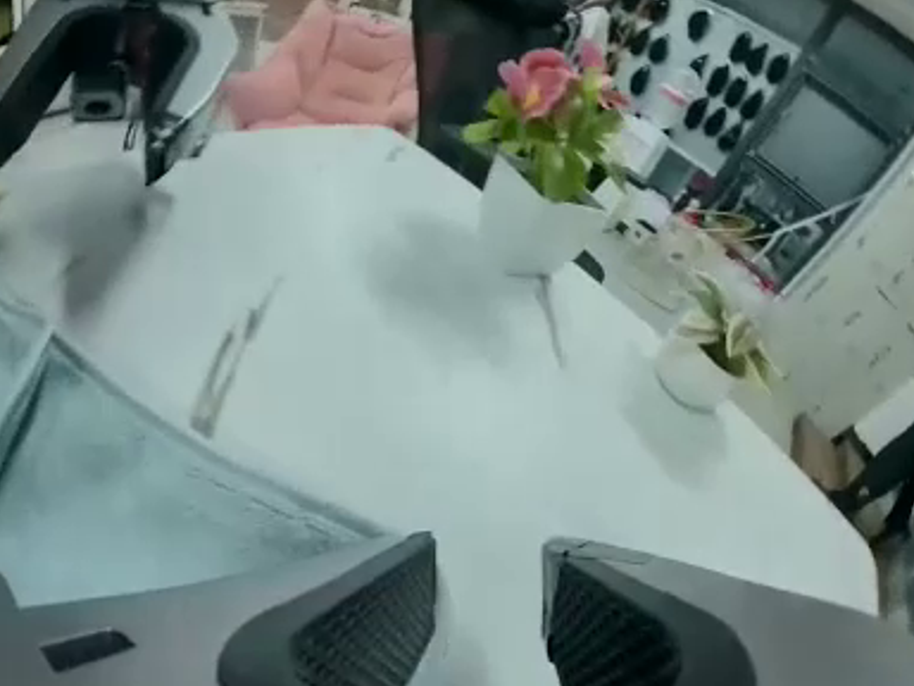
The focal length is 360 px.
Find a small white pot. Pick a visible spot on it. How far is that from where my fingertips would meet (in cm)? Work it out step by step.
Where the fingertips would meet: at (467, 535), depth ≈ 10.7 cm
Small white pot: at (527, 232), depth ≈ 22.8 cm
Ahead = object depth - fingertip depth = 22.8 - 10.7 = 12.1 cm
Right of the fingertips ≈ 3.1 cm
Down from the fingertips ≈ -14.1 cm
Straight-line distance = √(ahead² + right² + down²) = √(12.1² + 3.1² + (-14.1)²) = 18.8 cm
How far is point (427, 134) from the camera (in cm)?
75.7
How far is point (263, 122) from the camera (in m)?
0.941
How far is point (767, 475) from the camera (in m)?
0.225
